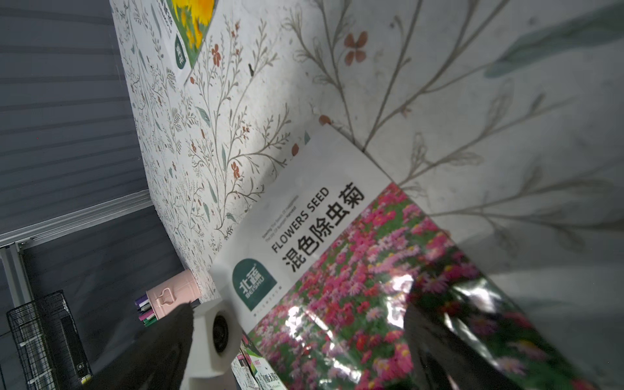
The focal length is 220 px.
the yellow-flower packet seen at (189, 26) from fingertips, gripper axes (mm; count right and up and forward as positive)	[-100, 122, 165]
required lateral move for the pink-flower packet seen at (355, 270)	right
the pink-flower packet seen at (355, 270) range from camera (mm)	113
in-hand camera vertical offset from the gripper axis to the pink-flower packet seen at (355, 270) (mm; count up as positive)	3
